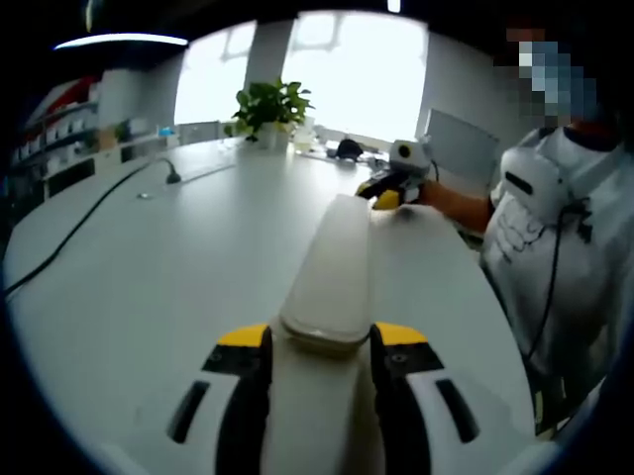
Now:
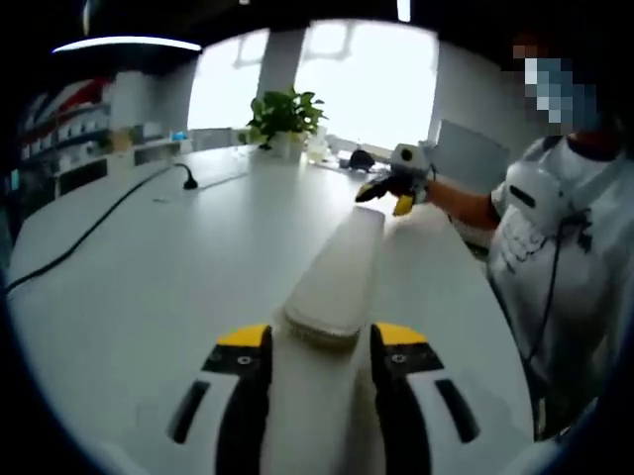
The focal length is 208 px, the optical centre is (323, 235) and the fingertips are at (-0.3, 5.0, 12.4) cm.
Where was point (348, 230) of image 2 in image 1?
[339, 221]
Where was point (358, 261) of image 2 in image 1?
[348, 256]
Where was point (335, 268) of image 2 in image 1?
[330, 265]
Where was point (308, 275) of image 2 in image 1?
[303, 273]
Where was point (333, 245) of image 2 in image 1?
[325, 238]
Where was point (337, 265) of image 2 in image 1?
[332, 260]
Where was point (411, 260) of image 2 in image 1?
[405, 255]
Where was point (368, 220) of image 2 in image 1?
[358, 211]
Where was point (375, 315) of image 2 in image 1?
[374, 314]
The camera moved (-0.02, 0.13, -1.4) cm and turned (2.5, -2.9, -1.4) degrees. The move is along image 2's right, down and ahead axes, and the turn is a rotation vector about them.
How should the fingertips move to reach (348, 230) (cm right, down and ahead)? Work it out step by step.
In image 1: (339, 221)
Lens distortion: small
Corrected for the turn = (339, 221) rotated by (-2.5, 2.9, 1.4) degrees = (350, 231)
Parallax in x = 350 - 348 = 2 px, too small to triangulate
Estimated depth: about 24.9 cm
Right of the camera = (x - centre x) * depth / focal length = (348 - 323) * 24.9 / 208 = 3.0 cm
Down from the camera = (y - centre y) * depth / focal length = (230 - 235) * 24.9 / 208 = -0.6 cm
Offset = (right, down, depth) - fingertips = (3.0, -0.6, 24.9) - (-0.3, 5.0, 12.4) = (3.3, -5.6, 12.5) cm
Would closing now pinch that exact spot? no
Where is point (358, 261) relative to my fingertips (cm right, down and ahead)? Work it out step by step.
In image 1: (348, 256)
Lens distortion: small
Corrected for the turn = (348, 256) rotated by (-2.5, 2.9, 1.4) degrees = (358, 266)
Parallax in y = 266 - 261 = 5 px, too small to triangulate
Estimated depth: about 19.4 cm
Right of the camera = (x - centre x) * depth / focal length = (358 - 323) * 19.4 / 208 = 3.3 cm
Down from the camera = (y - centre y) * depth / focal length = (261 - 235) * 19.4 / 208 = 2.4 cm
Offset = (right, down, depth) - fingertips = (3.3, 2.4, 19.4) - (-0.3, 5.0, 12.4) = (3.6, -2.6, 7.0) cm
Would closing now pinch that exact spot? no
